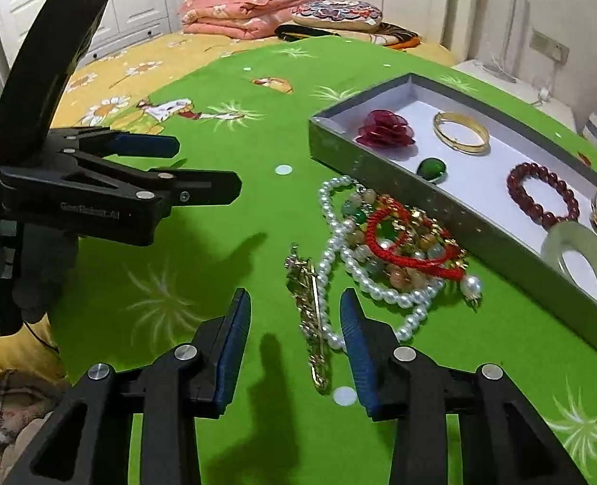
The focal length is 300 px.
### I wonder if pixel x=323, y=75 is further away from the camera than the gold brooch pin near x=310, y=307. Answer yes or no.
yes

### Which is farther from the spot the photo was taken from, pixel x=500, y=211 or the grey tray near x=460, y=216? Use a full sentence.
Given pixel x=500, y=211 and the grey tray near x=460, y=216, the farther one from the lens is pixel x=500, y=211.

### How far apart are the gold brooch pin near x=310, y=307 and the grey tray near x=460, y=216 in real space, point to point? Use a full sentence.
The estimated distance from the grey tray near x=460, y=216 to the gold brooch pin near x=310, y=307 is 9.9 centimeters.

